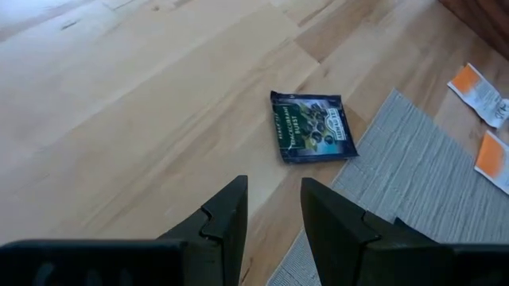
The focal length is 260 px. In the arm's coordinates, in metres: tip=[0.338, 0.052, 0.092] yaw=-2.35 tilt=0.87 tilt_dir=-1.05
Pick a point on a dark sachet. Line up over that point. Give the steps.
Dark sachet: at (313, 134)
Where the gripper would land: (234, 225)
Offset right in the picture: about 0.065 m
Offset up in the picture: about 0.078 m
Picture right, in the arm's axes = (cos(yaw), sin(yaw)) = (cos(-2.35), sin(-2.35)) = (-0.703, -0.711)
Picture up, in the arm's axes = (-sin(yaw), cos(yaw)) = (0.711, -0.703)
Move = offset right * picture right + offset up * picture up = 0.065 * (-0.703, -0.711) + 0.078 * (0.711, -0.703) = (0.010, -0.101) m
New position = tip + move = (0.338, 0.052) + (0.010, -0.101) = (0.348, -0.049) m
Length of the move = sqrt(0.010^2 + (-0.101)^2) = 0.101 m
Lined up to begin with (within 0.02 m)? 0.101 >= 0.02, so no
